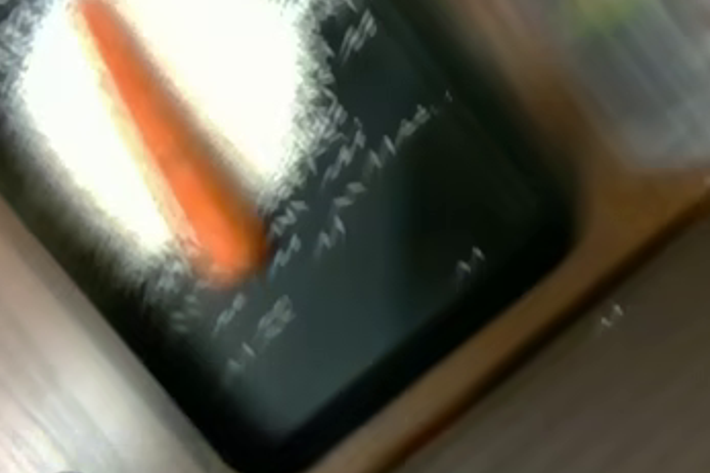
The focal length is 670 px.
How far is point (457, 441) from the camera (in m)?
0.31
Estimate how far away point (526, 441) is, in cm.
32.0
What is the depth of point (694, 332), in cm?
33.2
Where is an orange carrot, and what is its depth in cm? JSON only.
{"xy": [162, 142], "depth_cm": 27.0}
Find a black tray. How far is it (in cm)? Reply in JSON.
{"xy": [426, 216], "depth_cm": 30.9}
